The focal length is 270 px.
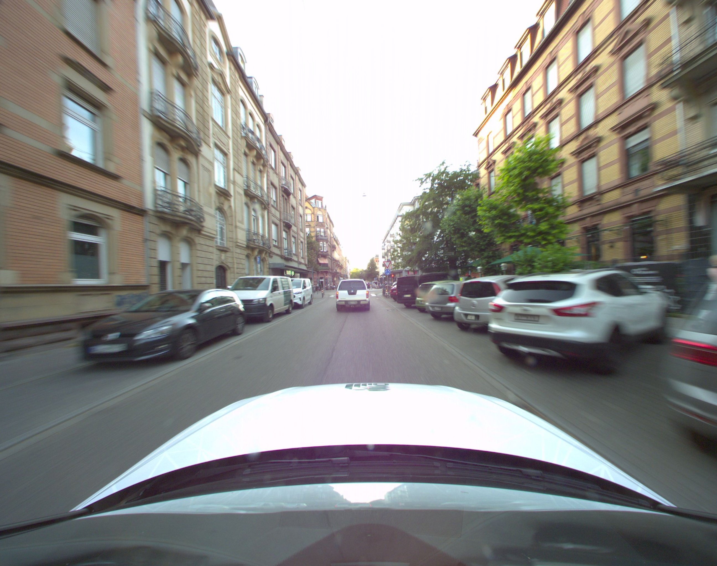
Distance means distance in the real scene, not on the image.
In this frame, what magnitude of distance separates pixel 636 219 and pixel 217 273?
69.8ft

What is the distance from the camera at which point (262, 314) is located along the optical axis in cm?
1040

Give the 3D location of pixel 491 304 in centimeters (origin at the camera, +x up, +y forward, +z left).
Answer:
(-44, 506, -241)

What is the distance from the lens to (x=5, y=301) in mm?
5745

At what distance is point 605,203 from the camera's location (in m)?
13.4

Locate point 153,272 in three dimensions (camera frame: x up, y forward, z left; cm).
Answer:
(33, 983, 770)

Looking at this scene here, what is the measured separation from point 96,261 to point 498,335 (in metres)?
11.2

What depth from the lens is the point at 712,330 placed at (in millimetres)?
2027

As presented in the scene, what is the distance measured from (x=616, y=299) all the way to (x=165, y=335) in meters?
8.08

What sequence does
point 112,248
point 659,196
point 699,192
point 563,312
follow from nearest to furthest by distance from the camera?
point 563,312 < point 112,248 < point 699,192 < point 659,196

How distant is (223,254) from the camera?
15.2 metres

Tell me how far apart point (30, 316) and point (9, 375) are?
7.11 feet

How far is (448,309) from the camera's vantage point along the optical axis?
9.62 meters

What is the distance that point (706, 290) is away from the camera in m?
2.19

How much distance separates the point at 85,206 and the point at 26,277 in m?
2.46

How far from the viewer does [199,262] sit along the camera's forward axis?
12.8 m

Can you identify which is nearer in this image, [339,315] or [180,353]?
[180,353]

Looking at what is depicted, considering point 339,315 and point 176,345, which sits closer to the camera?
point 176,345

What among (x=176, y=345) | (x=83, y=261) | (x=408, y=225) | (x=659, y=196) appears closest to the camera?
(x=176, y=345)

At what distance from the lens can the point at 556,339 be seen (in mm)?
4087

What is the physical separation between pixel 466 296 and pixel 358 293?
7086mm

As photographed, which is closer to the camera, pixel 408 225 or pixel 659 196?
pixel 659 196

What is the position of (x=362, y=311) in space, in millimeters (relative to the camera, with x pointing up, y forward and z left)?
(-1616, 14858, 75)
